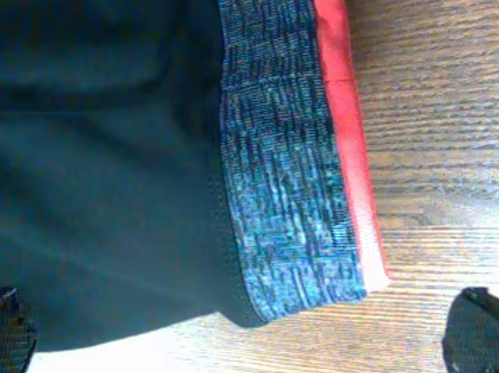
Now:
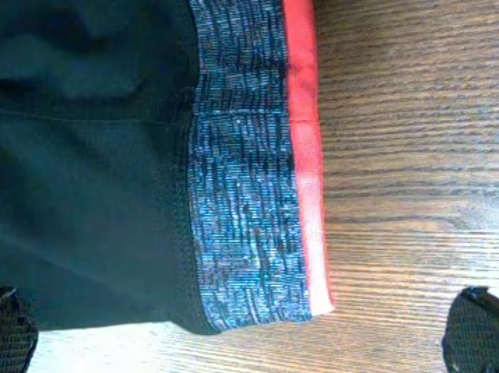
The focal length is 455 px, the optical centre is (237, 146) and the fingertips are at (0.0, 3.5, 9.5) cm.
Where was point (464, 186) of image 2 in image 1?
[426, 183]
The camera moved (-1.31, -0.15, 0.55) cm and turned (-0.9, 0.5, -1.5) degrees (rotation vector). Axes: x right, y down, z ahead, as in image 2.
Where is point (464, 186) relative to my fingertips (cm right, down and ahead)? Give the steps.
Match in image 1: (426, 183)
Lens distortion: small
Corrected for the turn = (426, 183) rotated by (0.9, -0.5, 1.5) degrees = (420, 181)
Parallax in x = 420 - 464 = -44 px
Pixels from centre = 420 - 237 = 183 px
Depth = (focal length * move right - pixels from centre * move ahead) / parallax = (455 * (-1.31) - 183 * 0.55) / (-44) = (-596.05 - 100.65) / (-44) = -696.7 / (-44) = 15.8 cm
Right of the camera = (x - centre x) * depth / focal length = (464 - 237) * 15.8 / 455 = 7.9 cm
Down from the camera = (y - centre y) * depth / focal length = (186 - 146) * 15.8 / 455 = 1.4 cm
Offset = (right, down, depth) - fingertips = (7.9, 1.4, 15.8) - (0.0, 3.5, 9.5) = (7.9, -2.1, 6.3) cm
Between the fingers? no
